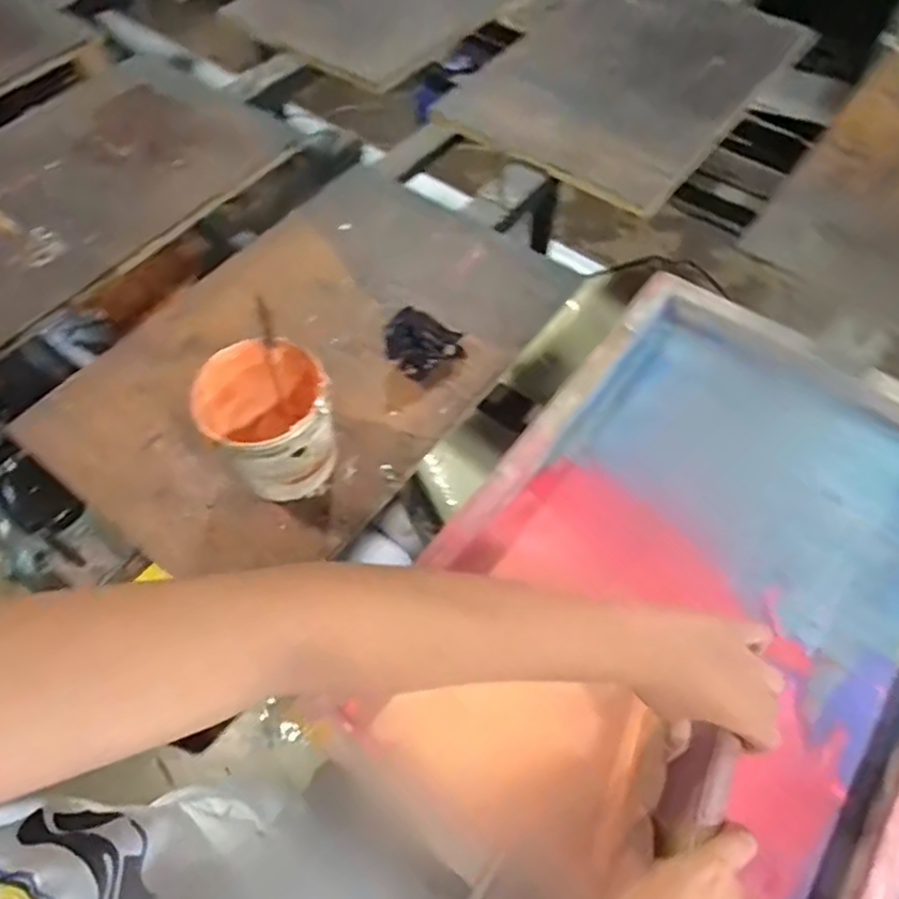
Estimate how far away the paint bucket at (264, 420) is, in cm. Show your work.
Endpoints: (278, 338), (278, 503)
Physical size ≈ 16.7 cm
Size in pixels = 503 - 338 = 165 px
Focal length ≈ 670 px
Depth = focal length · physical size / size in pixels = 670 · 16.7 / 165 = 67.8 cm
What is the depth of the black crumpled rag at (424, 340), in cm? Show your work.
Endpoints: (391, 317), (461, 358)
Physical size ≈ 9.5 cm
Size in pixels = √((461 - 391)² + (358 - 317)²) = 81 px
Depth = focal length · physical size / size in pixels = 670 · 9.5 / 81 = 78.6 cm
